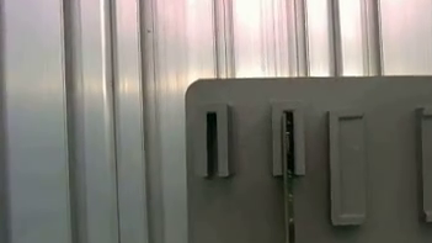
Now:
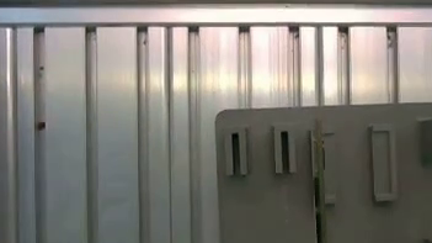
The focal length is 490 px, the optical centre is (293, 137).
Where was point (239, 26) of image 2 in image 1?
out of view
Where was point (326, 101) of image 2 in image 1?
[346, 72]
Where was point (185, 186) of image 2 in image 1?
[139, 201]
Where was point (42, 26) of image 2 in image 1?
out of view
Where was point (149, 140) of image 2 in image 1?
[84, 132]
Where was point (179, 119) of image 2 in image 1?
[127, 101]
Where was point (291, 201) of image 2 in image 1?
[296, 219]
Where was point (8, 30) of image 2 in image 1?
out of view
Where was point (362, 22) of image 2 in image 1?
out of view
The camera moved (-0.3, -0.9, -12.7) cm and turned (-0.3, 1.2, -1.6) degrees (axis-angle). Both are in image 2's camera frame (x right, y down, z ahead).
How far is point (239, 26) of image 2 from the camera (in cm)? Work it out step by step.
In image 1: out of view, so can't triangulate
Depth ≈ 38.9 cm
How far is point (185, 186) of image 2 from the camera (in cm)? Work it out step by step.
In image 1: (139, 201)
Lens distortion: small
With the camera's turn undone = (139, 201) rotated by (0.3, -1.2, 1.6) degrees = (126, 194)
Disparity in x = 126 - 185 = -59 px
Pixels from centre = 126 - 293 = -167 px
Depth = (focal length · move right - pixels from centre · move ahead) / disparity = (490 · (-0.3) - (-167) · (-12.7)) / (-59) = (-147 - 2120.9) / (-59) = -2267.9 / (-59) = 38.4 cm
